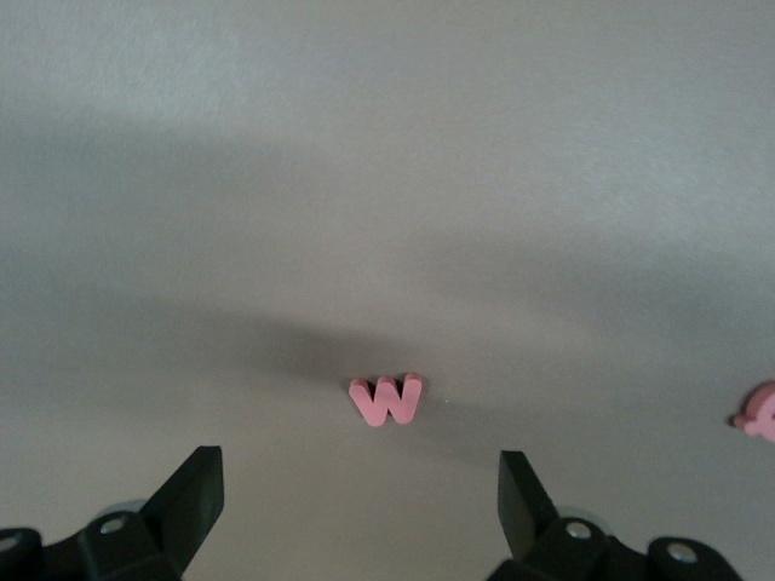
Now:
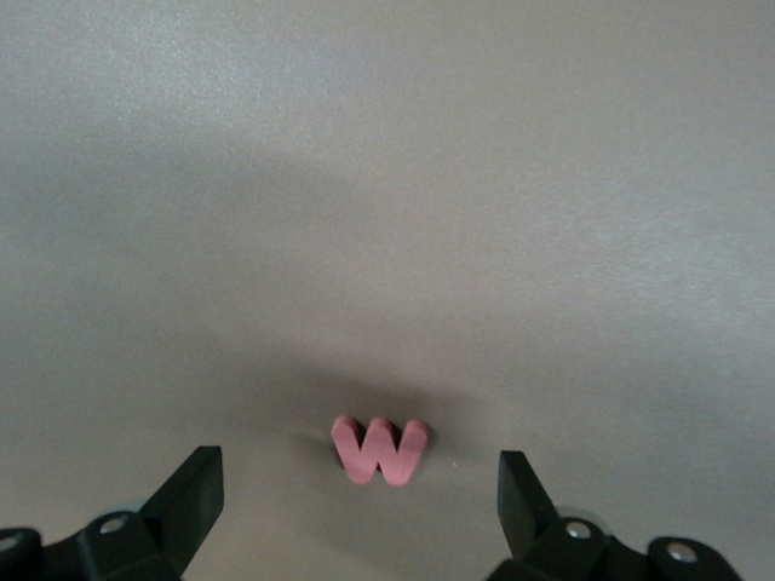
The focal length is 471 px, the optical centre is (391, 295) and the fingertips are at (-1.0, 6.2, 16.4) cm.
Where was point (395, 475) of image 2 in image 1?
[403, 416]
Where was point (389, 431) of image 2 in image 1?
[393, 386]
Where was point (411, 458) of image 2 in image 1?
[413, 402]
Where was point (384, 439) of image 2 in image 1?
[390, 392]
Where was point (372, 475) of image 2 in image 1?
[384, 418]
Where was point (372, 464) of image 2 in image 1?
[383, 410]
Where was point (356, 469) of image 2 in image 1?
[371, 415]
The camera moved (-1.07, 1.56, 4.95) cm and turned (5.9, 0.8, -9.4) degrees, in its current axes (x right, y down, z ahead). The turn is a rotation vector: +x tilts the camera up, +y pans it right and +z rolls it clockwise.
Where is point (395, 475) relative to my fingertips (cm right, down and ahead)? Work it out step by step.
Same point in image 1: (403, 416)
Lens distortion: small
Corrected for the turn = (403, 416) rotated by (-5.9, -0.8, 9.4) degrees = (372, 469)
Shift in x = 372 − 395 = -23 px
Pixels from centre = 372 − 391 = -19 px
Depth = (focal length × move right − pixels from centre × move ahead) / shift = (471 × (-1.07) − (-19) × 4.95) / (-23) = (-503.97 − (-94.05)) / (-23) = -409.92 / (-23) = 17.8 cm
Right of the camera = (x − centre x) × depth / focal length = (395 − 391) × 17.8 / 471 = 0.2 cm
Down from the camera = (y − centre y) × depth / focal length = (475 − 295) × 17.8 / 471 = 6.8 cm
Offset = (right, down, depth) − fingertips = (0.2, 6.8, 17.8) − (-1.0, 6.2, 16.4) = (1.2, 0.6, 1.4) cm
Would the fingertips close on that exact spot? maybe
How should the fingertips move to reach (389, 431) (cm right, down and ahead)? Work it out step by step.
Same point in image 1: (393, 386)
Lens distortion: small
Corrected for the turn = (393, 386) rotated by (-5.9, -0.8, 9.4) degrees = (367, 436)
Shift in x = 367 − 389 = -22 px
Pixels from centre = 367 − 391 = -24 px
Depth = (focal length × move right − pixels from centre × move ahead) / shift = (471 × (-1.07) − (-24) × 4.95) / (-22) = (-503.97 − (-118.8)) / (-22) = -385.17 / (-22) = 17.5 cm
Right of the camera = (x − centre x) × depth / focal length = (389 − 391) × 17.5 / 471 = -0.1 cm
Down from the camera = (y − centre y) × depth / focal length = (431 − 295) × 17.5 / 471 = 5.1 cm
Offset = (right, down, depth) − fingertips = (-0.1, 5.1, 17.5) − (-1.0, 6.2, 16.4) = (0.9, -1.1, 1.1) cm
Would the fingertips close on that exact spot? maybe
